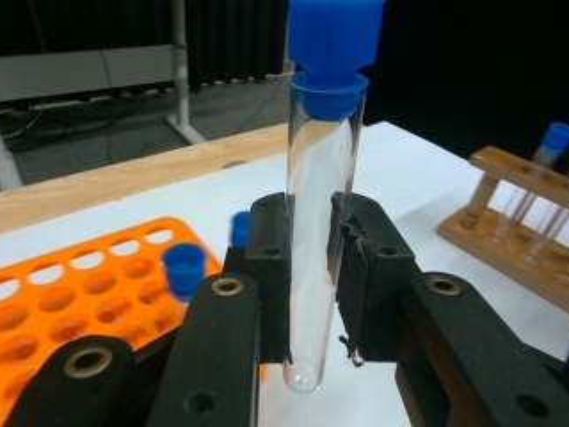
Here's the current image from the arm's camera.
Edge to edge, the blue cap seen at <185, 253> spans 1.3 centimeters.
